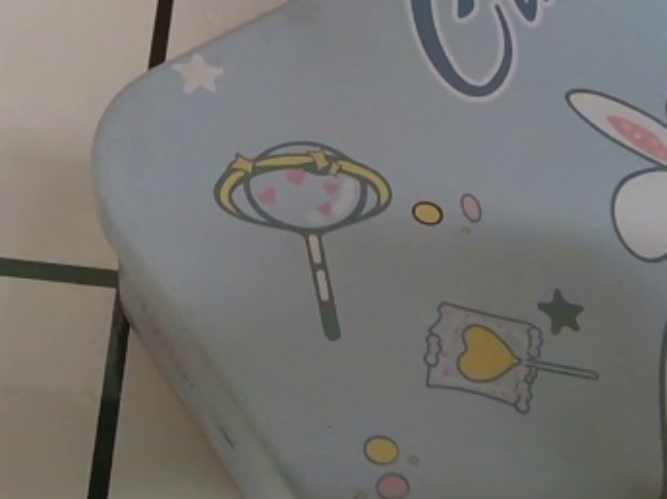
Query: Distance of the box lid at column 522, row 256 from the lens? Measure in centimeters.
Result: 10.1 centimeters
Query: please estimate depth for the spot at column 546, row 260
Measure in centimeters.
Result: 10.2 centimeters
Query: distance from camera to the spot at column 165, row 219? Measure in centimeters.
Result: 9.2 centimeters
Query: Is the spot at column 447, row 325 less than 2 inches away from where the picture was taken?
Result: Nope
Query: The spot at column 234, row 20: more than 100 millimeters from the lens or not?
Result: Yep
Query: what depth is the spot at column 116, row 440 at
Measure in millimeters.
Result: 154 millimeters
